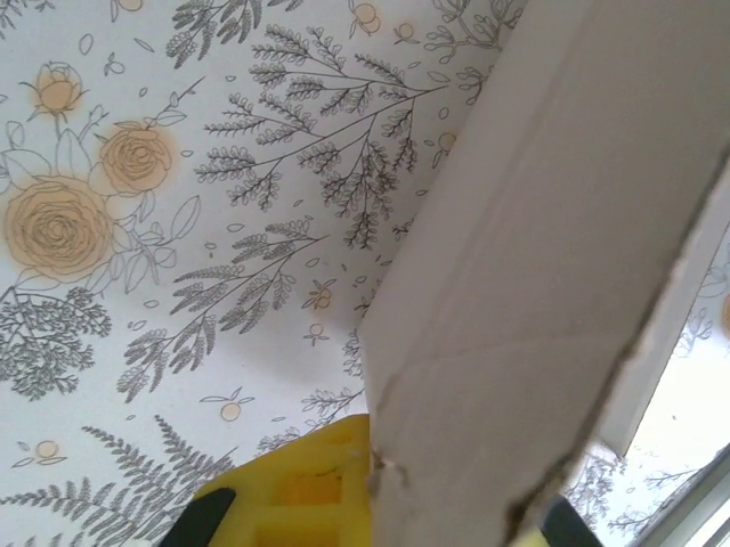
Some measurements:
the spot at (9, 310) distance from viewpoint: 17.6 cm.
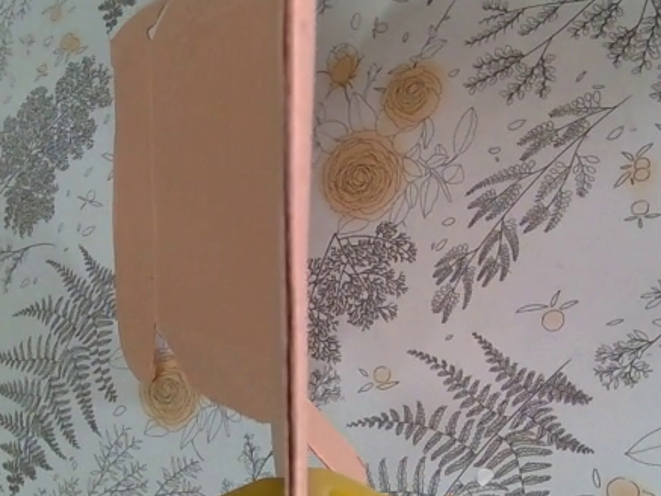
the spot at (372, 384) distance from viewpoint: 26.0 cm.
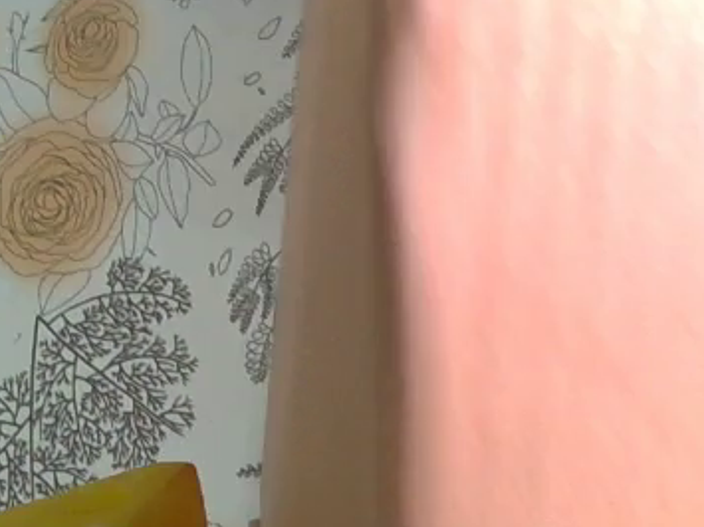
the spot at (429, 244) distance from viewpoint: 6.0 cm.
